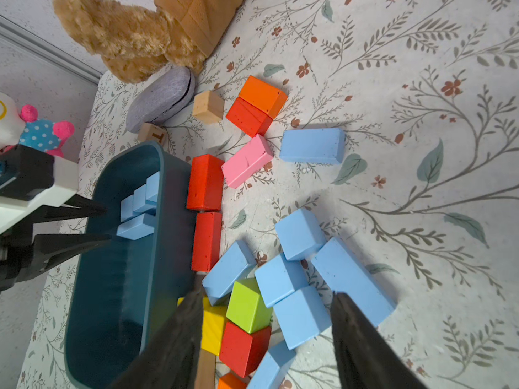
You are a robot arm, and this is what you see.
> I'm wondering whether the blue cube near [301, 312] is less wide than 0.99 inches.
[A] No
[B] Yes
[A] No
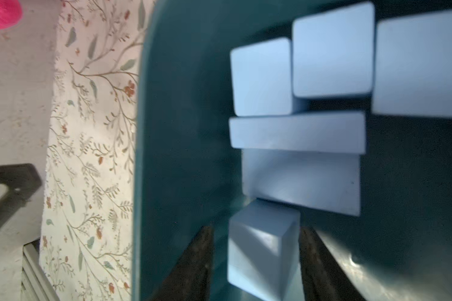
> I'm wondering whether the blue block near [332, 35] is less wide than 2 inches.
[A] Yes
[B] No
[A] Yes
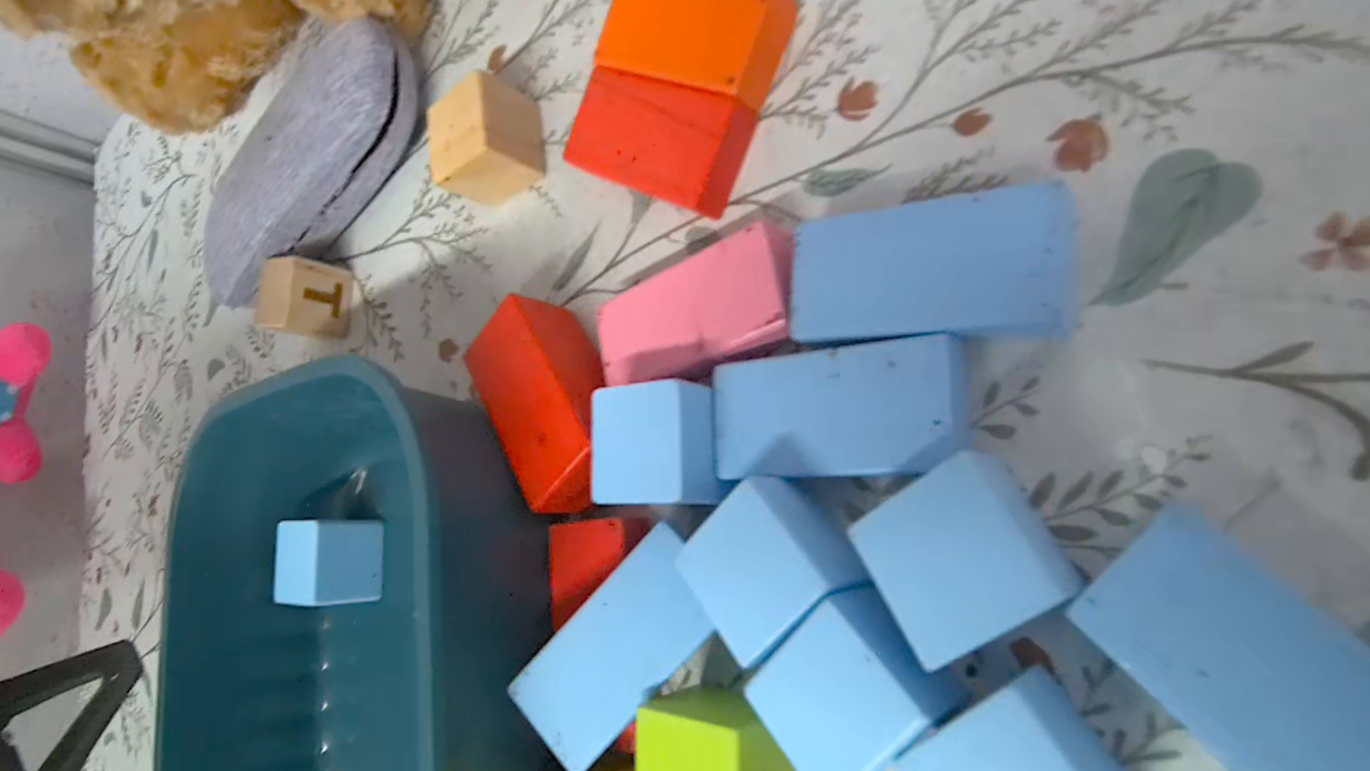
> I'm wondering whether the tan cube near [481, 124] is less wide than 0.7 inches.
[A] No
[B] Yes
[A] No
